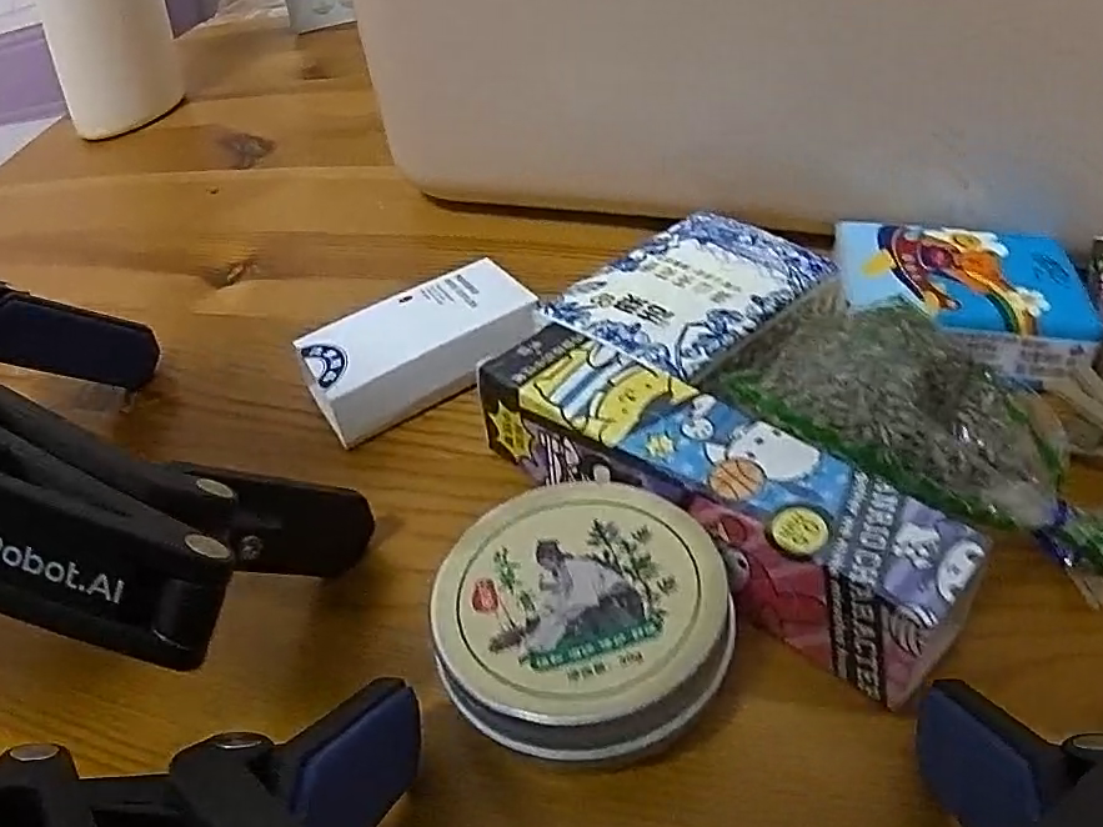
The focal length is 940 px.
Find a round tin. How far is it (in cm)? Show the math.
Pixel: (582, 606)
Opposite edges: (429, 624), (735, 624)
Apparent span = 735 − 429 = 306 px
Actual span ≈ 5.3 cm
Depth = focal length × actual span / apparent span = 940 × 5.3 / 306 = 16.3 cm
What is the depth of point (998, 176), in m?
0.238
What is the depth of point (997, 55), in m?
0.211
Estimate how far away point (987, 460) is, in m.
0.180
